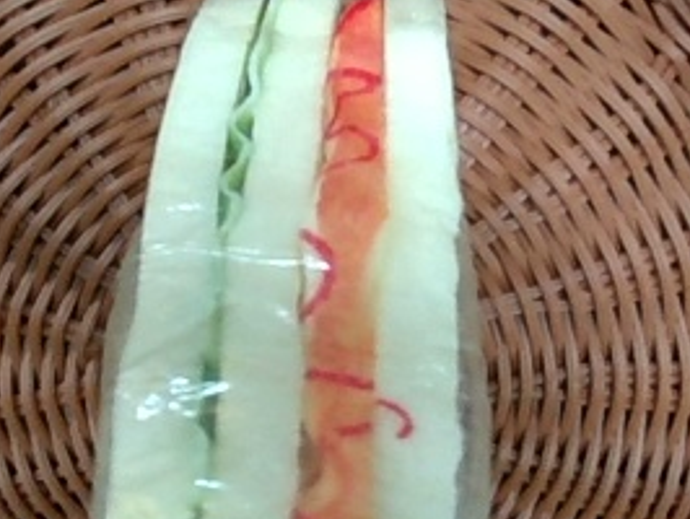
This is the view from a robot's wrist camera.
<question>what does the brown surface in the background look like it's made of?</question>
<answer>woven wicker or rattan</answer>
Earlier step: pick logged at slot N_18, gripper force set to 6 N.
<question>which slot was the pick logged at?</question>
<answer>slot N_18</answer>
<question>Who's closer to the camera, point <193, 372> or point <616, 382>?</question>
<answer>Point <193, 372></answer>
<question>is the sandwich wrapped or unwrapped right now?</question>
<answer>wrapped, in clear film</answer>
<question>I'm trying to tell which is farther from the camera, point <522, 380> or the sandwich @ <281, 442>.</question>
<answer>Point <522, 380></answer>
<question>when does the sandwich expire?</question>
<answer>can't tell from the photo</answer>
